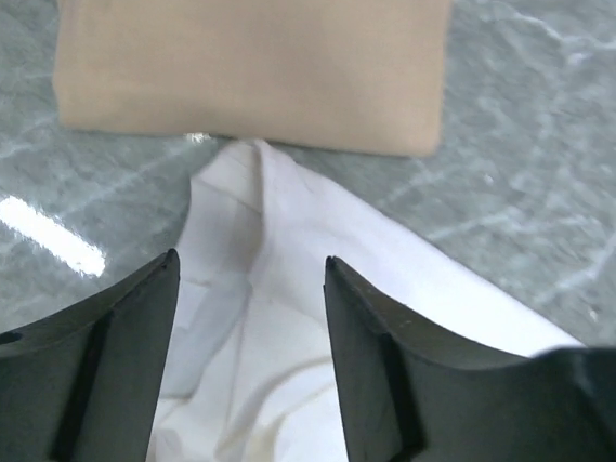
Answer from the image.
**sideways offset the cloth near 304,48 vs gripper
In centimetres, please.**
2.5 cm to the right.

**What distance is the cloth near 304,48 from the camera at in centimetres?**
Around 24.6 cm.

